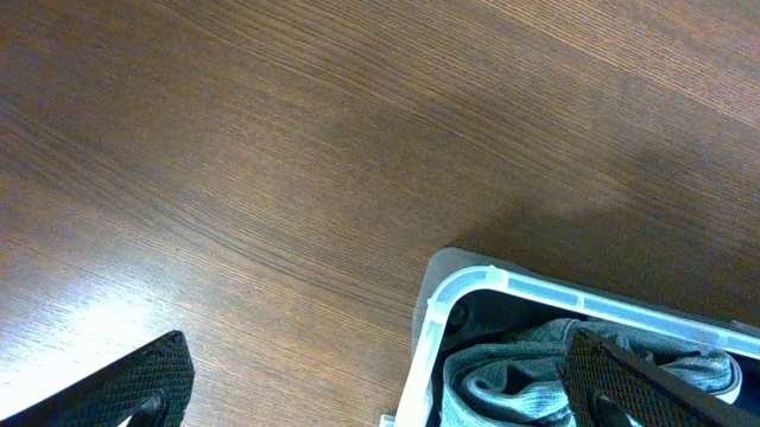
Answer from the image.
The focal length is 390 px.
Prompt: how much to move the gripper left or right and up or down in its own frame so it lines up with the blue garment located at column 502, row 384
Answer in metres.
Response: Right by 0.068 m, down by 0.106 m

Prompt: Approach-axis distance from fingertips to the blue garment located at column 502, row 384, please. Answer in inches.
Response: 3.1 in

